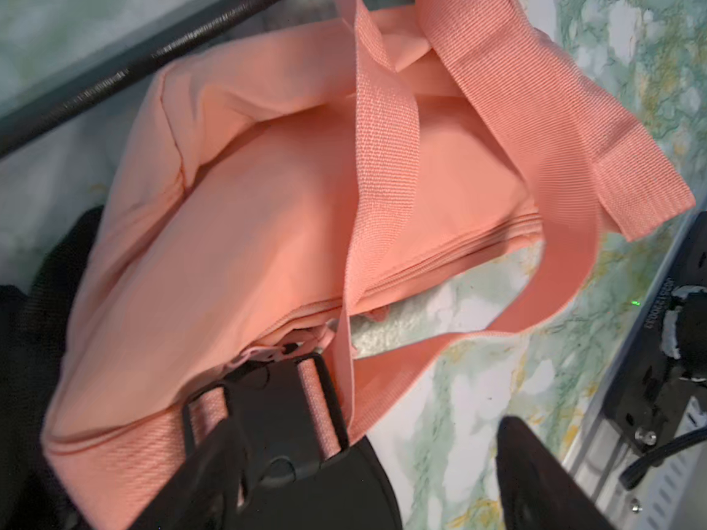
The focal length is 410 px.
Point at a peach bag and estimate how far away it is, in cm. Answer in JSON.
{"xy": [262, 178], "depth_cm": 18.6}
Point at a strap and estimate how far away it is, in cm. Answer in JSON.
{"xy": [511, 73], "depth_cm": 19.5}
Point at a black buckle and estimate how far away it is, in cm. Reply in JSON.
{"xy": [262, 388], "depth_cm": 16.6}
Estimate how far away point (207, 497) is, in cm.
8.0
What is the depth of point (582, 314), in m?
0.312
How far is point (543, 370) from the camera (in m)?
0.295
